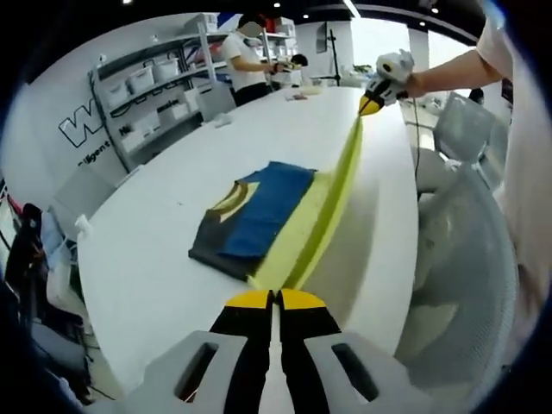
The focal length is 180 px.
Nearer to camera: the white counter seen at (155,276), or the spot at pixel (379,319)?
The spot at pixel (379,319).
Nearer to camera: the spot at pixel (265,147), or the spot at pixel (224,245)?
The spot at pixel (224,245).
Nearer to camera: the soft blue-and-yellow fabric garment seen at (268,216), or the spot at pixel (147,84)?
The soft blue-and-yellow fabric garment seen at (268,216).
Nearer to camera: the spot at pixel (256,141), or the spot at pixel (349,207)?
The spot at pixel (349,207).
